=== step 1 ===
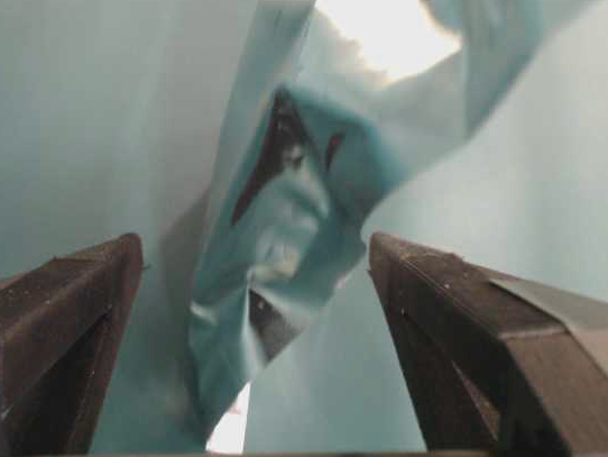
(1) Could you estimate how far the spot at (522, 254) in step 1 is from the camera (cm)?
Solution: 20.2 cm
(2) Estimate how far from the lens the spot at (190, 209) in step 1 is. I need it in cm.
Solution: 19.6 cm
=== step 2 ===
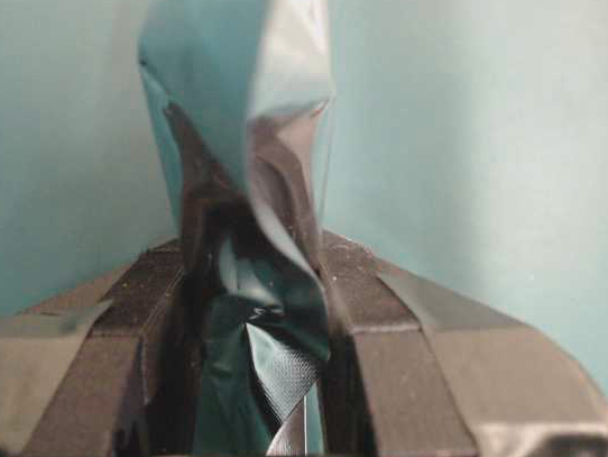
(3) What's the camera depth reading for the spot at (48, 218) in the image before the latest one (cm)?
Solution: 18.5 cm
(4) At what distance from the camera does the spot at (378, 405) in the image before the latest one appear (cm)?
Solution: 18.0 cm
